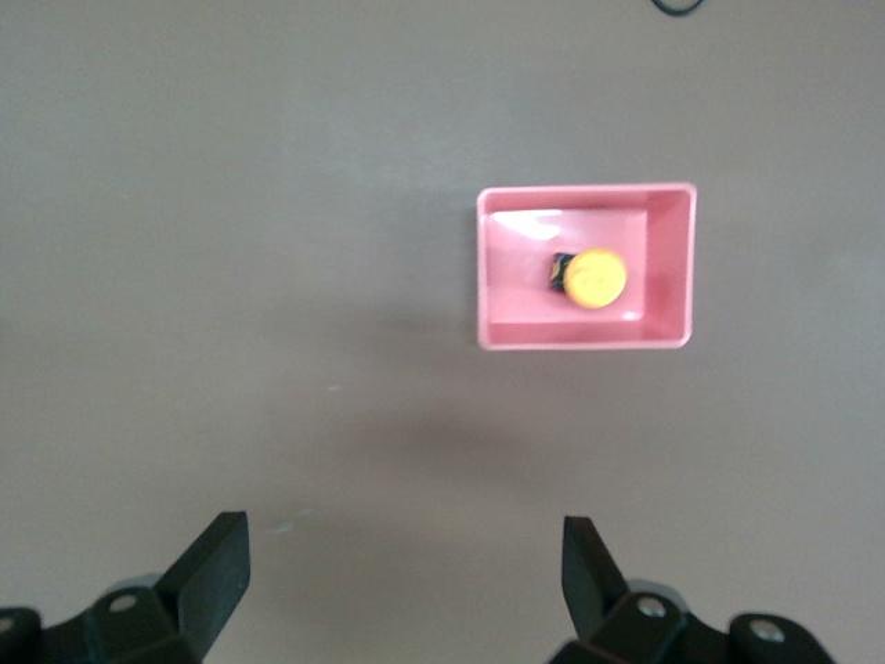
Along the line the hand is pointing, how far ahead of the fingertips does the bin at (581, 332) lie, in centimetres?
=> 24.7
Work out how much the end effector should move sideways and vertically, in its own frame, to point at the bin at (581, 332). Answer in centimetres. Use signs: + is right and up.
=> 11.6, 3.2
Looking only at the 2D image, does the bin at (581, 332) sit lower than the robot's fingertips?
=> no
